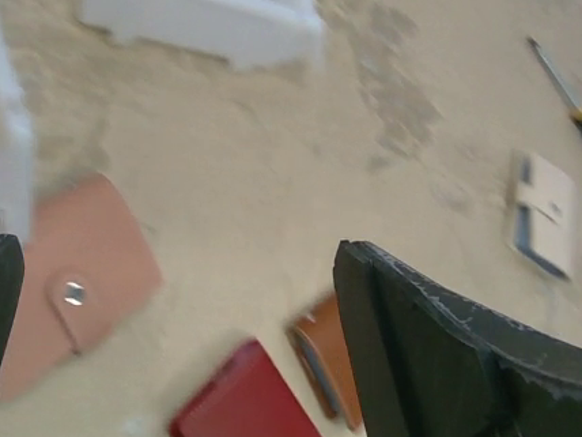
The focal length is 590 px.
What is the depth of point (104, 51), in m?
0.38
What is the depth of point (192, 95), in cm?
40.2
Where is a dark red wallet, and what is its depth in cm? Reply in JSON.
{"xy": [244, 432], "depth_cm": 33.4}
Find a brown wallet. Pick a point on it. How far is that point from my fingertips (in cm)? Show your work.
Where the fingertips would meet: pixel (177, 249), depth ≈ 14.8 cm
Brown wallet: pixel (316, 330), depth ≈ 38.2 cm
Forward = object depth − fingertip depth = 38.2 − 14.8 = 23.4 cm
Right of the fingertips ≈ 7.9 cm
Down from the fingertips ≈ 9.1 cm
Distance = √(forward² + right² + down²) = √(23.4² + 7.9² + 9.1²) = 26.3 cm
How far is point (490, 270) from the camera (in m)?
0.52
